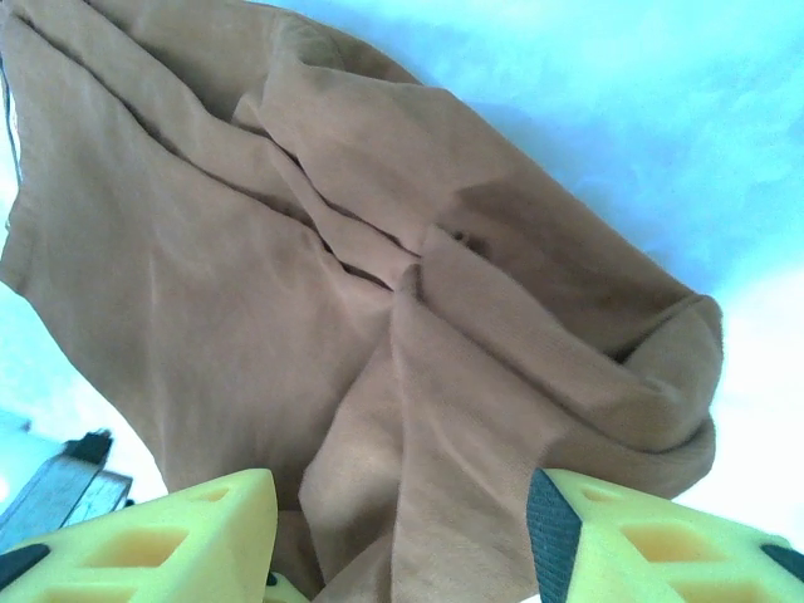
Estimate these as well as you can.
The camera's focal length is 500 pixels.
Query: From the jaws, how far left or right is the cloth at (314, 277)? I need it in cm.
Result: 4 cm to the left.
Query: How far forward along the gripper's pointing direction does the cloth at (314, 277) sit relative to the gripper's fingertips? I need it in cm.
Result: Approximately 12 cm.
